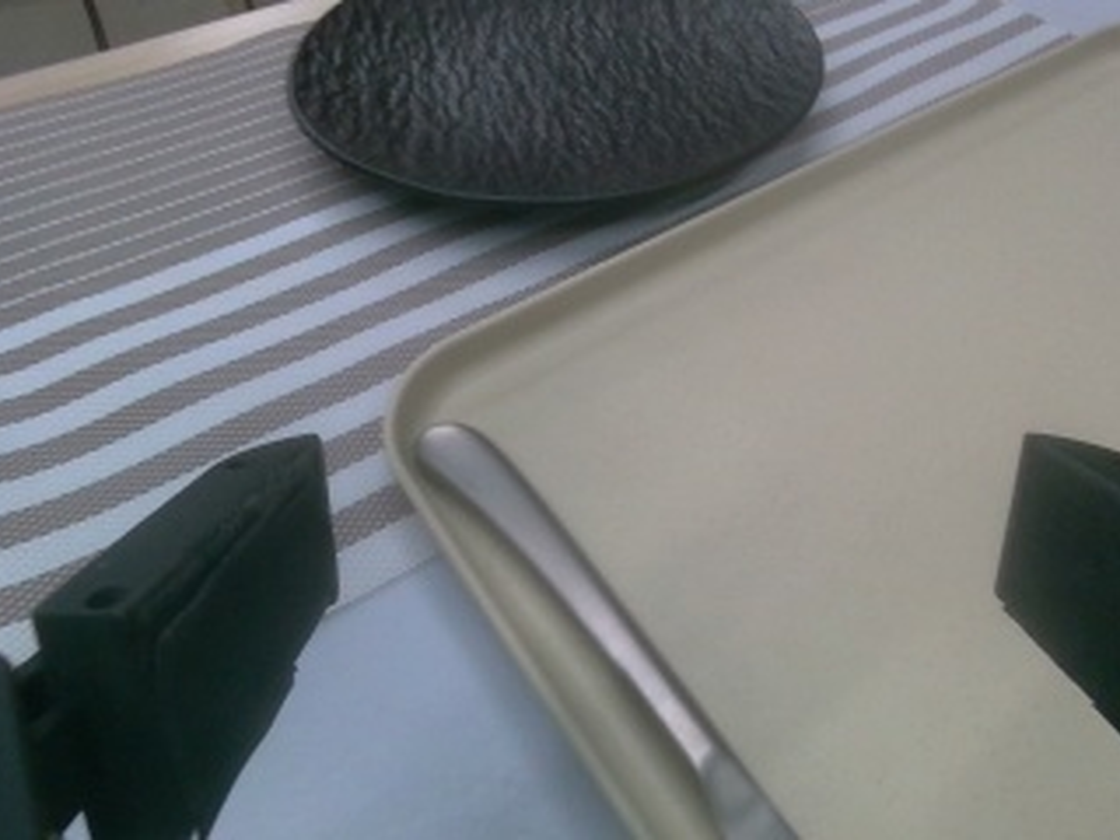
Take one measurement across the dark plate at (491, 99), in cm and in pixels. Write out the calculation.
True size ≈ 18.9 cm
Edge pixels: (292, 101), (813, 101)
Size in the image = 813 - 292 = 521 px
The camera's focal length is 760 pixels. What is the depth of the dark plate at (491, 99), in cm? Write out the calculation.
Depth = focal length · true size / size in the image = 760 · 18.9 / 521 = 27.6 cm
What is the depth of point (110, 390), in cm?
21.9
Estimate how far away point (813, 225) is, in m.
0.257
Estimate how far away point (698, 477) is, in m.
0.197
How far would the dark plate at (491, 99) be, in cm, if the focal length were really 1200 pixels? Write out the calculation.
Depth = focal length · true size / size in the image = 1200 · 18.9 / 521 = 43.5 cm
